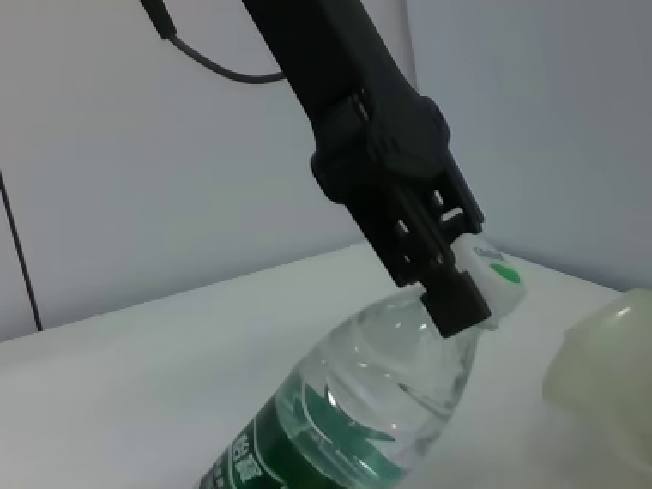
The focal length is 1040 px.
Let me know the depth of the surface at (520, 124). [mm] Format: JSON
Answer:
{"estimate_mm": 796}
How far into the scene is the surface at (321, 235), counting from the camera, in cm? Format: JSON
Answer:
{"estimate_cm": 93.3}
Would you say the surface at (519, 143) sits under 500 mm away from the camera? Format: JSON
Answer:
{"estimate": false}
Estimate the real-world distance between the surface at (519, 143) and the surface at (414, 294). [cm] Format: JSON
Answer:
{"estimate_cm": 43.2}
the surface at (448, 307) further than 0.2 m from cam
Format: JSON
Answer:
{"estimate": true}
